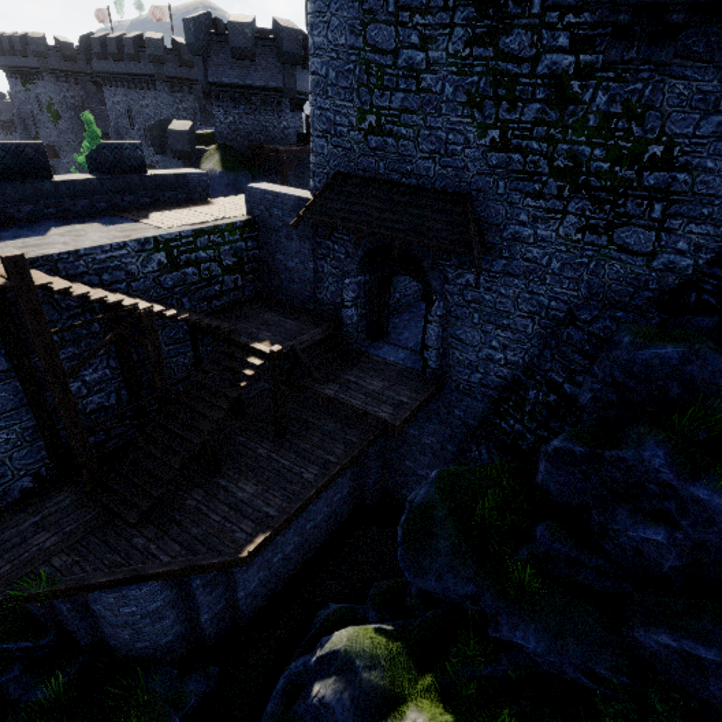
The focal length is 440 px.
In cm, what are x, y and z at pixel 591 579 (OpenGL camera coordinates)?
(477, -450, -854)

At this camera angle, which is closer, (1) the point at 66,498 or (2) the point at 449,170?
(2) the point at 449,170

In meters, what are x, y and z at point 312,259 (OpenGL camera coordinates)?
(-1.56, 3.41, -15.07)

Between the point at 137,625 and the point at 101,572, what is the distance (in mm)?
1786

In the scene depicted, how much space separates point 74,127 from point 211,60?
37287 mm

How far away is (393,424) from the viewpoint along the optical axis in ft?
38.5

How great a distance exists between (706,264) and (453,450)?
28.9ft

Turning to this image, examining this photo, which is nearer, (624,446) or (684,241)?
(624,446)

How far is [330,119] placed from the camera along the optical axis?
1284 cm

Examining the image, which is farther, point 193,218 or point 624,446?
point 193,218

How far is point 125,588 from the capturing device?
10.3 metres

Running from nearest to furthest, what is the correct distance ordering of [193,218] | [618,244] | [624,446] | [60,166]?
[624,446]
[618,244]
[193,218]
[60,166]

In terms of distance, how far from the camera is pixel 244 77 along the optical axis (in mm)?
28566

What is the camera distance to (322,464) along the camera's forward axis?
44.6 feet

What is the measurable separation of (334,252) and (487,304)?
5.40m

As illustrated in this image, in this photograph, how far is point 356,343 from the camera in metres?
15.8

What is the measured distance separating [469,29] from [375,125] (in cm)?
316

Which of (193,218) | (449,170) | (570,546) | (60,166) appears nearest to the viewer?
(570,546)

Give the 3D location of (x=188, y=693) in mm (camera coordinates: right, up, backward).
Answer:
(-4197, -8206, -10818)

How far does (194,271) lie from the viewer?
14.4m

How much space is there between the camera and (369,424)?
15422 millimetres

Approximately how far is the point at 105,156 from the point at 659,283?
16.6 m

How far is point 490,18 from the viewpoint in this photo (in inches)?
380
